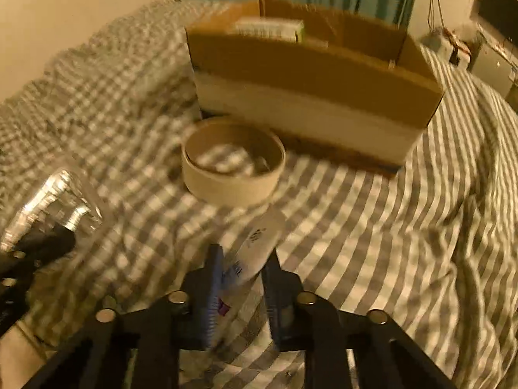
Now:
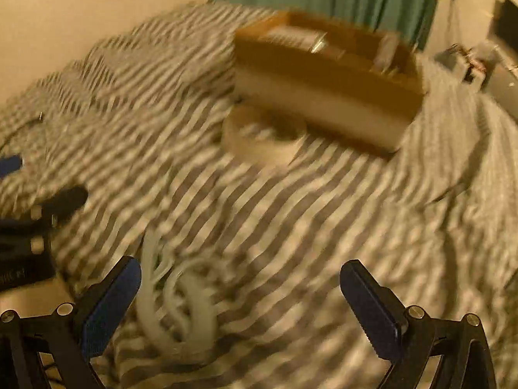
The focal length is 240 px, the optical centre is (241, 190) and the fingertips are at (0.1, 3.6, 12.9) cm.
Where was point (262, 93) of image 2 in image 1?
[230, 104]
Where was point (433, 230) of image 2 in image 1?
[448, 263]
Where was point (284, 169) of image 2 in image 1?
[263, 207]
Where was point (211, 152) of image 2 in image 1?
[169, 192]
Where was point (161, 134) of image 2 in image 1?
[112, 168]
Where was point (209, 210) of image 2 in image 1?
[171, 271]
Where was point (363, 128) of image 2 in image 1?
[360, 139]
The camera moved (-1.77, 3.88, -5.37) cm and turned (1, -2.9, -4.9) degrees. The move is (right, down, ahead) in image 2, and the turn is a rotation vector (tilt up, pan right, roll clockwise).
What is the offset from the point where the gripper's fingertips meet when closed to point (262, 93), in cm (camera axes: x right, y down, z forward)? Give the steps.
Same point in image 1: (230, 104)
Lens distortion: too large to triangulate
Depth: about 26.5 cm
Right of the camera: about 2.5 cm
Down from the camera: about -11.4 cm
Offset = (right, down, depth) - fingertips = (2.5, -11.4, 26.5) - (0.1, 3.6, 12.9) = (2.4, -15.0, 13.6) cm
Would the fingertips close on that exact spot? no
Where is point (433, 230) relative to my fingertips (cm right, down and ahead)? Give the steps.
Same point in image 1: (448, 263)
Lens distortion: too large to triangulate
Depth: about 18.4 cm
Right of the camera: about 19.5 cm
Down from the camera: about 4.1 cm
Offset = (right, down, depth) - fingertips = (19.5, 4.1, 18.4) - (0.1, 3.6, 12.9) = (19.4, 0.5, 5.5) cm
Would the fingertips close on that exact spot? no
